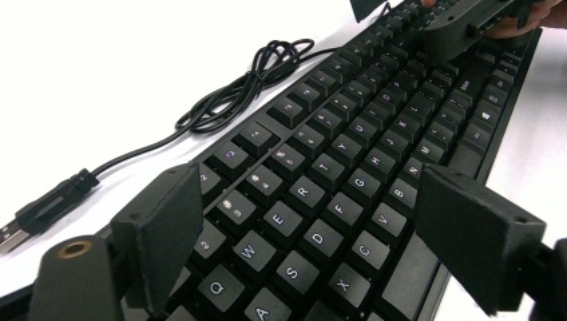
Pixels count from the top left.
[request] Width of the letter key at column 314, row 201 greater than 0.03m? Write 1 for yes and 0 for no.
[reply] 0
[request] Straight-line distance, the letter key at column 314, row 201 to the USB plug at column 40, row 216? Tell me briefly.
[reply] That's roughly 0.124m.
